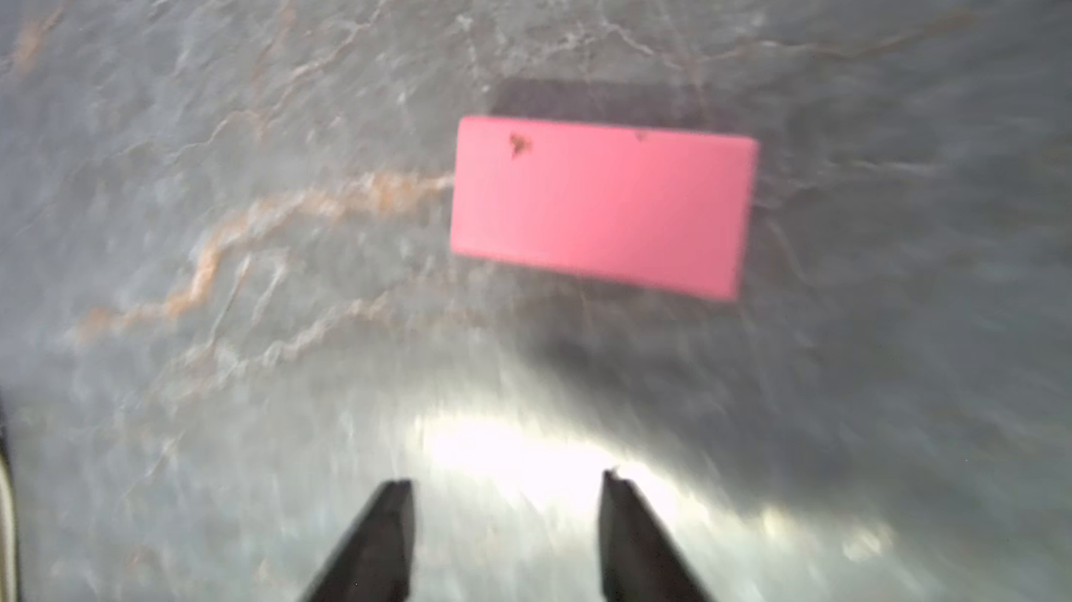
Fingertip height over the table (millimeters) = 33
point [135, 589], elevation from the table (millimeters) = 0
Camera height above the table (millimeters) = 117
